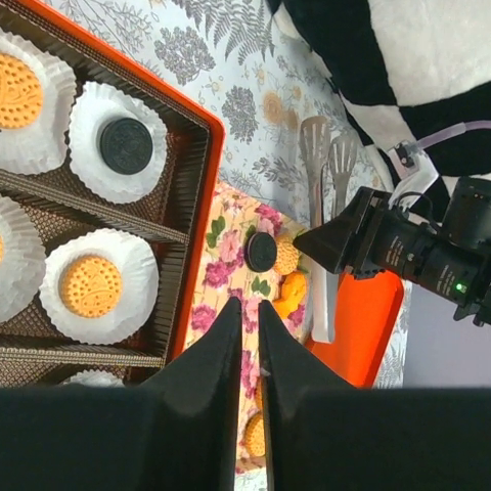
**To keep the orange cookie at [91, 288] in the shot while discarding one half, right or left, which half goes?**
right

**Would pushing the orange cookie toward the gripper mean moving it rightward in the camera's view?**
yes

